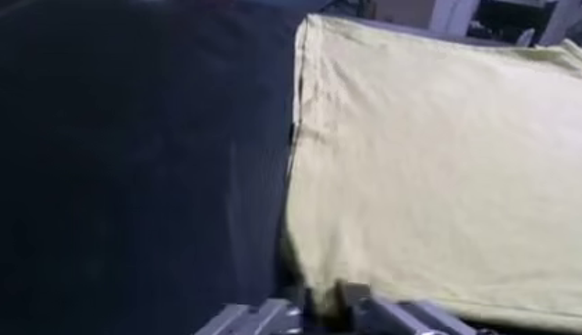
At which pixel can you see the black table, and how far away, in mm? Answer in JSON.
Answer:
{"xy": [53, 176], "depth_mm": 298}

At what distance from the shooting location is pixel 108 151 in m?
0.325

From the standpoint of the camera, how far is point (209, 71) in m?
0.452

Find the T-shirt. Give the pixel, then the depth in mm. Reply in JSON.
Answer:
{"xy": [512, 176], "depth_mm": 360}

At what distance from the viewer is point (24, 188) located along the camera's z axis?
0.285 m

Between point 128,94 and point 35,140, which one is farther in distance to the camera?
point 128,94

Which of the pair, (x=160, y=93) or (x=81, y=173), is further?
(x=160, y=93)

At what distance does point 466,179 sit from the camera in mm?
348

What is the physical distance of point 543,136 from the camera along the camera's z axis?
0.422 meters

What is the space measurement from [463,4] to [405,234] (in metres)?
1.134

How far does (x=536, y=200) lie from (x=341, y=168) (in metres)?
0.150

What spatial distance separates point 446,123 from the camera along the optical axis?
0.416 metres

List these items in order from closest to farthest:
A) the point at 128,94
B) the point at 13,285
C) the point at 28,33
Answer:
1. the point at 13,285
2. the point at 128,94
3. the point at 28,33

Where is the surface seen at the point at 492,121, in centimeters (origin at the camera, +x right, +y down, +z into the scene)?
(19.4, -4.4, 43.2)

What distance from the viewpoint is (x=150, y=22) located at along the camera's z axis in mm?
541

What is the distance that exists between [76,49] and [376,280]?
1.224 ft

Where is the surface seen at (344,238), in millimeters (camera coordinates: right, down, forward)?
(33, 44, 279)

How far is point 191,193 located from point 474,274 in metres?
0.184

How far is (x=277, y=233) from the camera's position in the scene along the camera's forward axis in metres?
0.277
